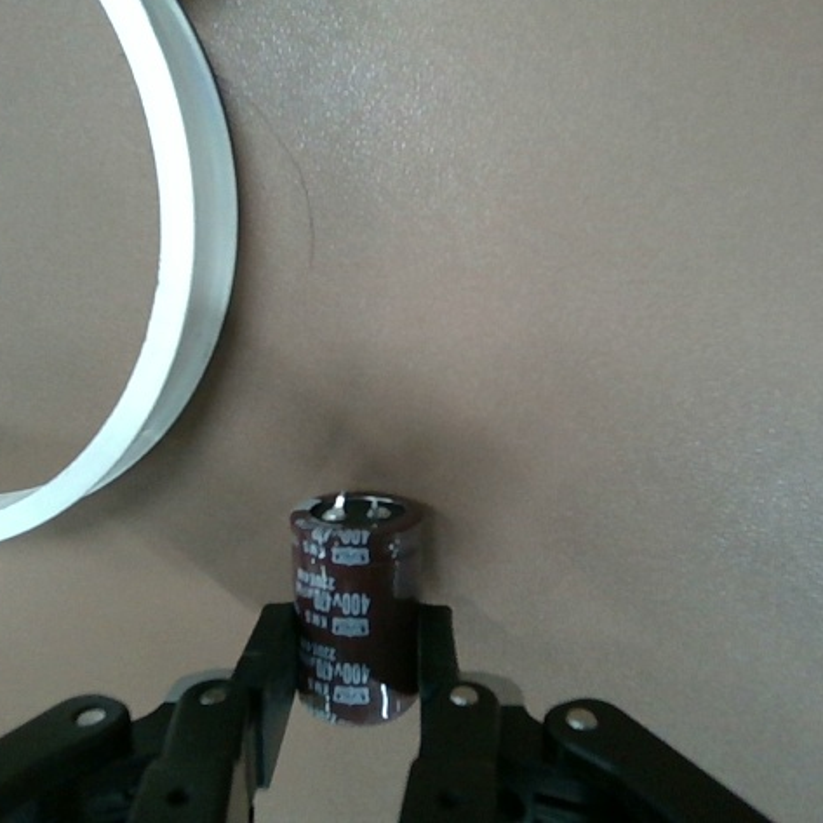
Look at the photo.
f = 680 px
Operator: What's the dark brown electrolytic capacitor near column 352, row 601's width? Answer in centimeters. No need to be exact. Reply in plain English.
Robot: The real-world width of the dark brown electrolytic capacitor near column 352, row 601 is close to 3 cm.
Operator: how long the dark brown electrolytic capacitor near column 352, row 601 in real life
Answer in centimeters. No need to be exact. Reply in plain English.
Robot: In real life, the dark brown electrolytic capacitor near column 352, row 601 is about 5 cm long.
